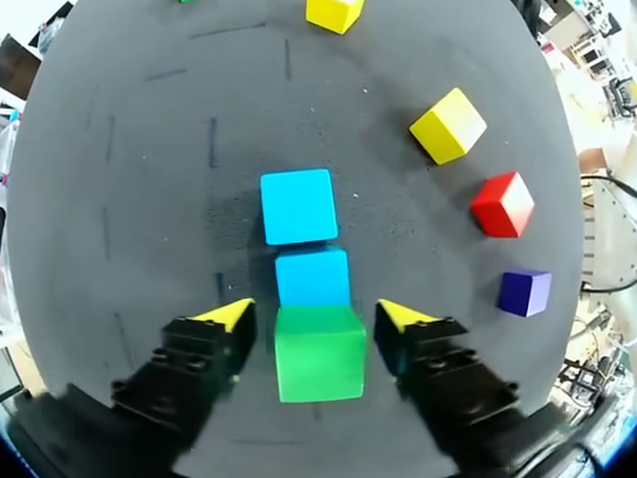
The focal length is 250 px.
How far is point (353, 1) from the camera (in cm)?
11.2
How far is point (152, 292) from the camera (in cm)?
12.1
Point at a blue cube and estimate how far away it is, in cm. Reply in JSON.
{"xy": [299, 213], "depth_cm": 10.1}
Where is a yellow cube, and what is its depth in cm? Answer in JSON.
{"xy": [452, 125], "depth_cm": 11.1}
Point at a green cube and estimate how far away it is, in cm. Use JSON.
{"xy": [320, 340], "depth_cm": 7.1}
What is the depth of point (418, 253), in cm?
13.6
